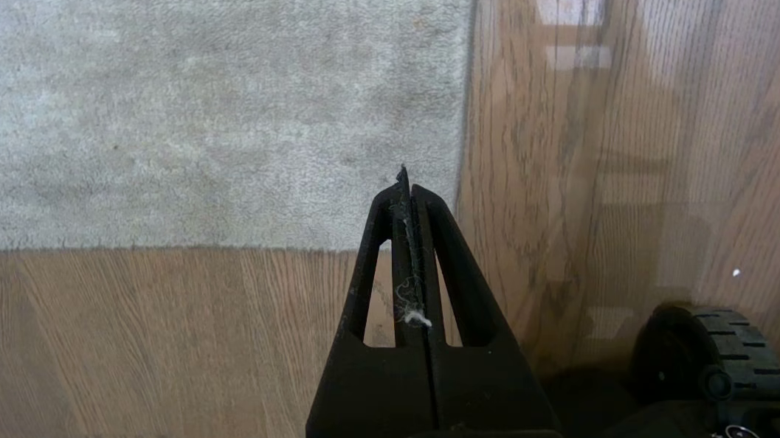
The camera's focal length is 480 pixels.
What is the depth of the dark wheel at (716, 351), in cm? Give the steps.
Physical span ~ 13.3 cm
Edge pixels: (634, 352), (772, 351)
Span in pixels = sqrt((772 - 634)**2 + (352 - 351)**2) = 138 px
Distance from the camera = focal length * physical span / span in pixels = 480 * 13.3 / 138 = 46.3 cm
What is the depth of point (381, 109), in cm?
43.4
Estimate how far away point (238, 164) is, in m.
0.46
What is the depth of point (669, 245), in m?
0.50
